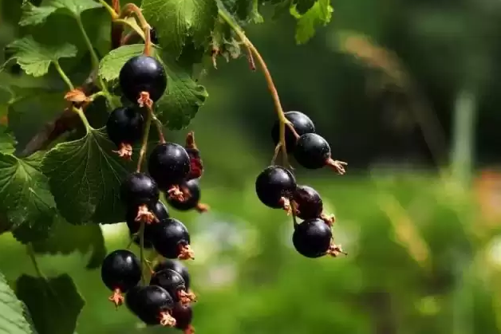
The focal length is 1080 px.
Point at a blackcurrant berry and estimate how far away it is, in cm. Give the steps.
Location: (120, 273)
Edges: (116, 305), (124, 249)
Span in the image = sqrt((124 - 116)**2 + (305 - 249)**2) = 57 px
Real span ~ 1.3 cm
Depth = focal length * real span / span in the image = 1080 * 1.3 / 57 = 24.6 cm
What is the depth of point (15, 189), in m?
0.254
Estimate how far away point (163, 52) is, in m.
0.258
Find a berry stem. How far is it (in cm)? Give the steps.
Location: (270, 86)
Edges: (220, 9), (289, 166)
Span in the image = sqrt((289 - 220)**2 + (166 - 9)**2) = 171 px
Real span ~ 4.3 cm
Depth = focal length * real span / span in the image = 1080 * 4.3 / 171 = 27.2 cm
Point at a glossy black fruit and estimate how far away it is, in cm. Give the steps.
Location: (143, 78)
Edges: (119, 76), (166, 80)
Span in the image = sqrt((166 - 119)**2 + (80 - 76)**2) = 47 px
Real span ~ 1.1 cm
Depth = focal length * real span / span in the image = 1080 * 1.1 / 47 = 25.3 cm
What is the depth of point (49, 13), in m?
0.298
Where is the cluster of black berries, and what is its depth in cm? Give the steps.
Location: (301, 196)
Edges: (290, 111), (311, 257)
Span in the image = sqrt((311 - 290)**2 + (257 - 111)**2) = 148 px
Real span ~ 3.6 cm
Depth = focal length * real span / span in the image = 1080 * 3.6 / 148 = 26.3 cm
